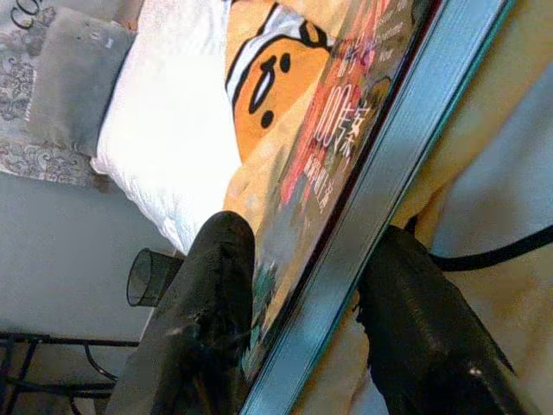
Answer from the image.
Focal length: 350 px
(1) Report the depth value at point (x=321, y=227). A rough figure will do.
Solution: 8 centimetres
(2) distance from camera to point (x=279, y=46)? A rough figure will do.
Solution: 26 centimetres
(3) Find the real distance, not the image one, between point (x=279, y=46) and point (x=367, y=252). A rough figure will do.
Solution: 22 centimetres
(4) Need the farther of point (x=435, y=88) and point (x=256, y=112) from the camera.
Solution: point (x=256, y=112)
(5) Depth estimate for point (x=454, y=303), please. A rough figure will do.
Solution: 7 centimetres
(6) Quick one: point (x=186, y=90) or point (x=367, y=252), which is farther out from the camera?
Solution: point (x=186, y=90)
